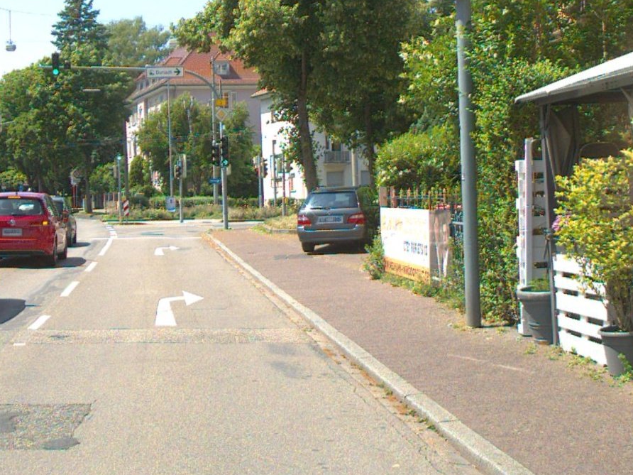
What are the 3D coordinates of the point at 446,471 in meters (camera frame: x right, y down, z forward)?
(0.73, 1.25, 6.55)

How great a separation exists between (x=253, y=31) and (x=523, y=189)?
2434cm

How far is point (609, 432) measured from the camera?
285 inches

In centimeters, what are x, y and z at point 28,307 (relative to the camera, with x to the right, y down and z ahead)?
(-404, 95, 1587)

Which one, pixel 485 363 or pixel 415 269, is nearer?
pixel 485 363

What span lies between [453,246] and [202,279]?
364 inches

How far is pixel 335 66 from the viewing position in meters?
36.0

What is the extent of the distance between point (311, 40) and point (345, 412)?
29.7 meters

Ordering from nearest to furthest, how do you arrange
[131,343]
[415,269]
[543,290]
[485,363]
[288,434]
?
[288,434]
[485,363]
[543,290]
[131,343]
[415,269]

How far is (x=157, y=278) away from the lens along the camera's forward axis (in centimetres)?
2172

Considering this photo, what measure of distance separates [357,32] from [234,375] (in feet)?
87.9

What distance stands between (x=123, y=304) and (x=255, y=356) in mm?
5774

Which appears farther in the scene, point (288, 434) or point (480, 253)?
point (480, 253)

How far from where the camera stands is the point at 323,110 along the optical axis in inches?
1764

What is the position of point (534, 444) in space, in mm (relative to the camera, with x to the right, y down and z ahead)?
(1322, 1196, 7155)

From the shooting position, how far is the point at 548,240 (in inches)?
424

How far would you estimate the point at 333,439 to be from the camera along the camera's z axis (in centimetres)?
732

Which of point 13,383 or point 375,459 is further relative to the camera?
point 13,383

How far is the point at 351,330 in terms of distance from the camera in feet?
42.8

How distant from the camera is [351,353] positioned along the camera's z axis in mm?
11395

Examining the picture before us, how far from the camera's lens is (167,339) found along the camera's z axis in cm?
1234

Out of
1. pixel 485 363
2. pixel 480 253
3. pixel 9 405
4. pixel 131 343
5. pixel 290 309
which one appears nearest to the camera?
pixel 9 405

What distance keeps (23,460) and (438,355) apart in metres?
4.88
